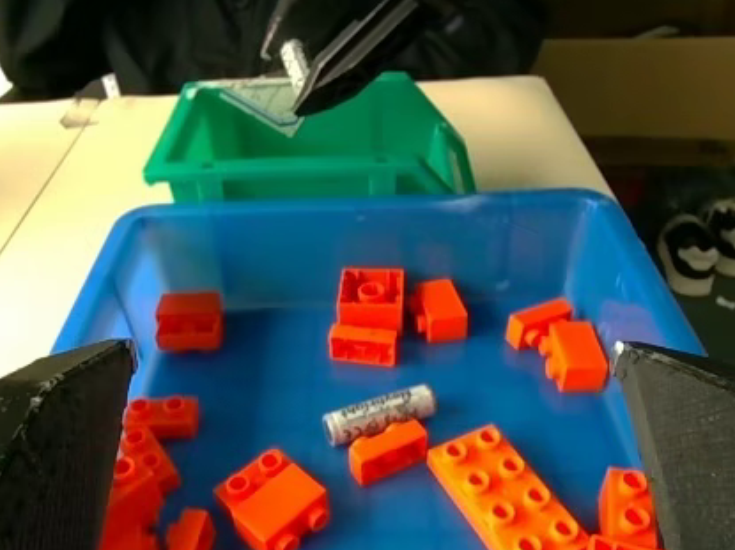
how about the silver cylinder near (378, 412), is it farther than 100 millimeters from the camera
Return a boolean. It may not be in the frame, in which case answer "not visible". true
